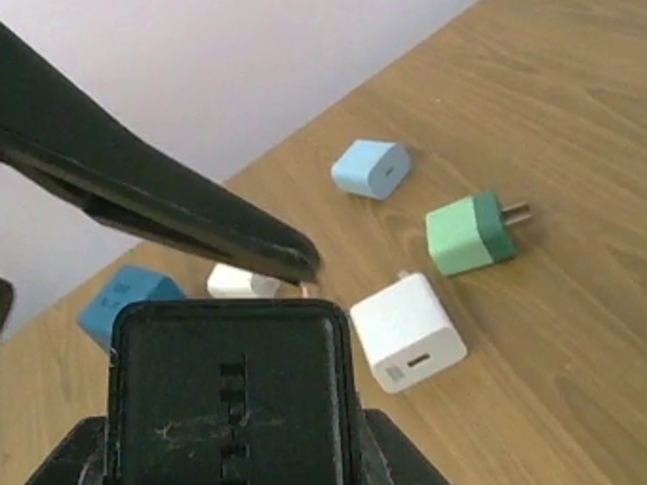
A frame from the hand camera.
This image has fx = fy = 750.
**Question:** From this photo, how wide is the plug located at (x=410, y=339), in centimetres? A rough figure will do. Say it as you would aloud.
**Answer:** Five centimetres.

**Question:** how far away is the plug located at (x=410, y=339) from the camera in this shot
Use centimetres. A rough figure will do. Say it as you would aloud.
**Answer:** Forty centimetres.

